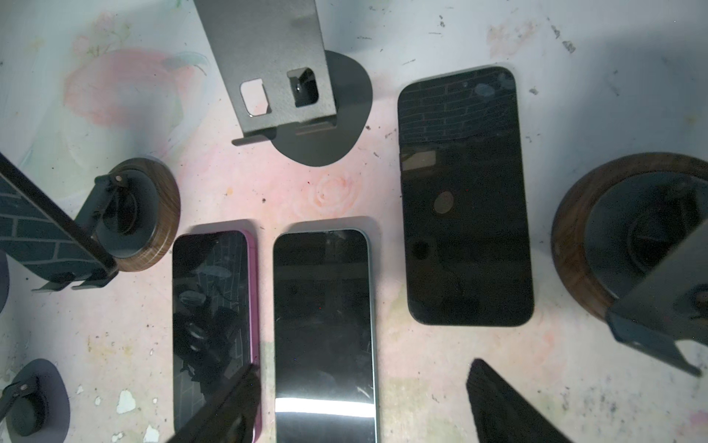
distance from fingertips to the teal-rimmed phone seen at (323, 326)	8cm
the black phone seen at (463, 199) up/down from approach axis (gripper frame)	3cm up
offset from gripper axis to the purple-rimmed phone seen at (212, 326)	11cm left; 6cm down
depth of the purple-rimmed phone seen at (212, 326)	19cm
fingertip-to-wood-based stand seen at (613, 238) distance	15cm
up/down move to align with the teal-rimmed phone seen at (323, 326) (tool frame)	4cm down
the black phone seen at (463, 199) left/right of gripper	Right
